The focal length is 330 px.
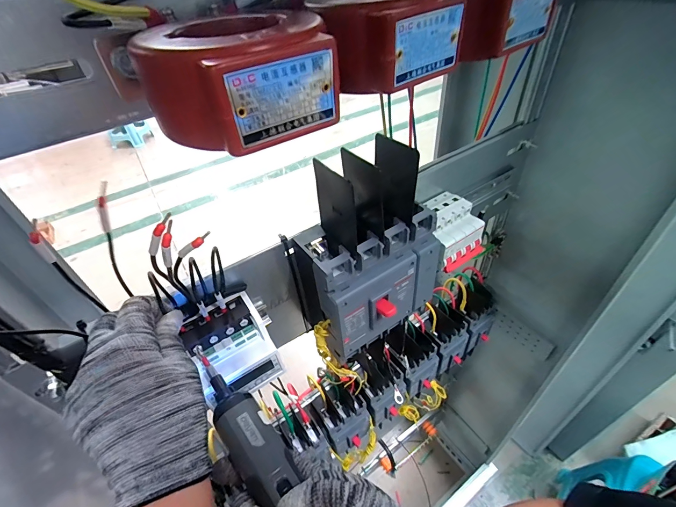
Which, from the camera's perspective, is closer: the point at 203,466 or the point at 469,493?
the point at 203,466

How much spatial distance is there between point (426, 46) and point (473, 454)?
140.3 cm

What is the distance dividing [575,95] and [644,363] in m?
0.86

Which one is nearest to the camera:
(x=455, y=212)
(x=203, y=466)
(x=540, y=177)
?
(x=203, y=466)

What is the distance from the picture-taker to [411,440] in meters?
1.27

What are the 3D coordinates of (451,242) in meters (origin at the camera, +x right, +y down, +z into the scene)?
(0.137, -0.013, 0.401)

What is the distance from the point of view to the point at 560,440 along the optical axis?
3.971 ft

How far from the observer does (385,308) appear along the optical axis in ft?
1.14

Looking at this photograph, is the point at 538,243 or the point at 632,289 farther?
the point at 632,289

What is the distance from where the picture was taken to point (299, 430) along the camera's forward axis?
0.52 meters

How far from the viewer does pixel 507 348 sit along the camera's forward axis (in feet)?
2.55

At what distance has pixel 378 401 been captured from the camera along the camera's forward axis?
0.57 meters

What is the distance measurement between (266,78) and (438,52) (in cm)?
10.5

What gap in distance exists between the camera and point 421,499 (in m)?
1.20

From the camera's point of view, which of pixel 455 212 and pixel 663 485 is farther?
pixel 663 485

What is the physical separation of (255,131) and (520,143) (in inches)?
19.89

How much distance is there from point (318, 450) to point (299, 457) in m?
0.31

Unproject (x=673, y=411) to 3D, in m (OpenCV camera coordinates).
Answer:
(1.338, 0.630, 1.321)

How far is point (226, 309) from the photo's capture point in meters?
0.31

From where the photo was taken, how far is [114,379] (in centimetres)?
20.5

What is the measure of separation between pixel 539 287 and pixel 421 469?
933mm

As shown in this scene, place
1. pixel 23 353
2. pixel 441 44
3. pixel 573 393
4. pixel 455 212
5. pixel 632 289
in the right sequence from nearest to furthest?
pixel 441 44 → pixel 23 353 → pixel 455 212 → pixel 632 289 → pixel 573 393

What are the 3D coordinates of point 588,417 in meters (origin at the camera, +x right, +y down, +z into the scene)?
(0.848, 0.555, 1.119)
